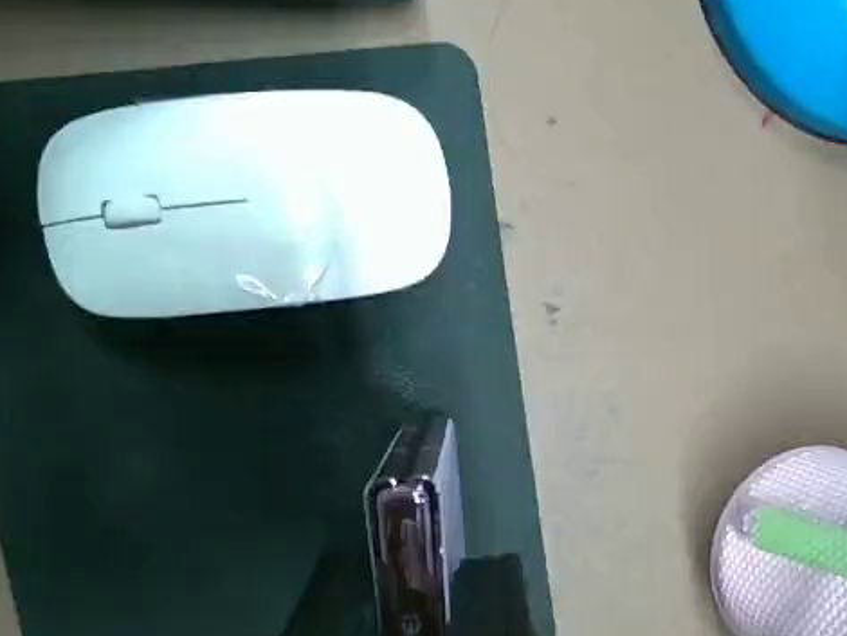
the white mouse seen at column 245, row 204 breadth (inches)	2.3
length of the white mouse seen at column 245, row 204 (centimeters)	11.2
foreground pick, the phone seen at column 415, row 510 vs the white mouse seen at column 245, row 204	phone
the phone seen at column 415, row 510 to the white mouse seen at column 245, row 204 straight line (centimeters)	10.5
